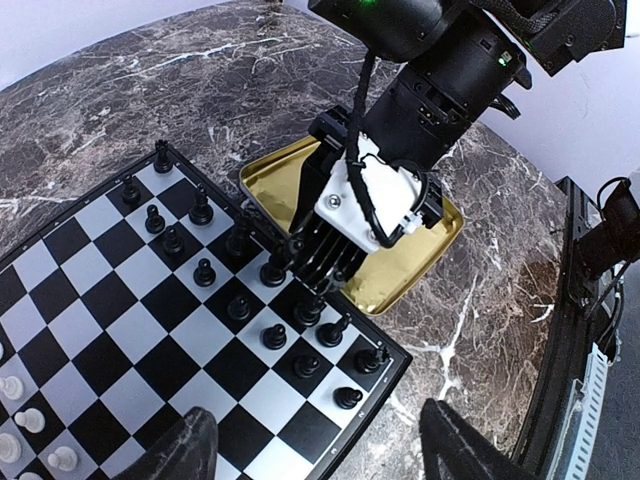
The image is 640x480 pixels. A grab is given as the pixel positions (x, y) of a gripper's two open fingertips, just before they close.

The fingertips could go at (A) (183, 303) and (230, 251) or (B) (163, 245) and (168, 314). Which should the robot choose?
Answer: A

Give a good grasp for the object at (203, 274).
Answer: [[203, 256], [205, 296]]

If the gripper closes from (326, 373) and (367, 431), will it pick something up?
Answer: No

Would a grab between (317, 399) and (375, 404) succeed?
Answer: Yes

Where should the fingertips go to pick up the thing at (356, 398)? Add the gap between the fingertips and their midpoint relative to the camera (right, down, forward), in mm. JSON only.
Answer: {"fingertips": [[321, 410], [370, 383]], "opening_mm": 40, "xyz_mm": [23, 104, 213]}

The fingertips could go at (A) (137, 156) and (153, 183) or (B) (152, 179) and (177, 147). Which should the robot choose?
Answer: B

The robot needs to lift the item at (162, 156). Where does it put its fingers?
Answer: [[143, 165], [181, 160]]

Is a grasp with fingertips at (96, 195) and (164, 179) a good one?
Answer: Yes

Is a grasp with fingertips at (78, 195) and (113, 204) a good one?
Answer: No

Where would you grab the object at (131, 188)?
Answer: [[104, 194], [158, 187]]

